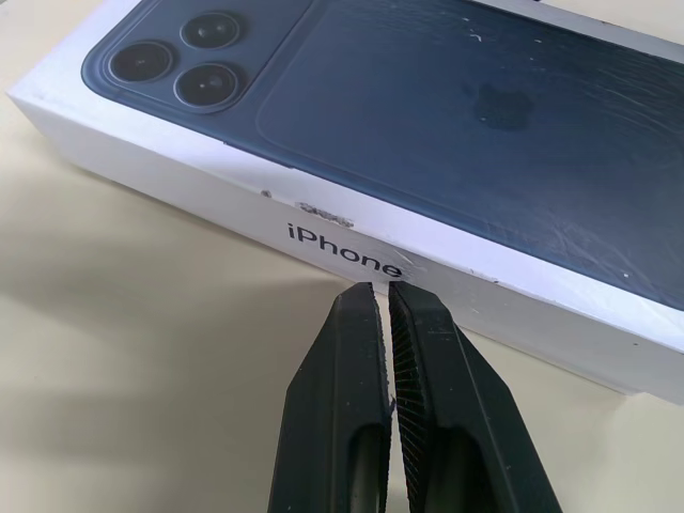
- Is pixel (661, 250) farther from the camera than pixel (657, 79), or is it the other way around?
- pixel (657, 79)
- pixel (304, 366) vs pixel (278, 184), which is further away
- pixel (278, 184)
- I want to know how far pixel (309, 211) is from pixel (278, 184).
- around 0.9 cm
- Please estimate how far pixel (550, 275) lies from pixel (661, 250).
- around 2.8 cm
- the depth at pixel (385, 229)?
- around 8.7 cm
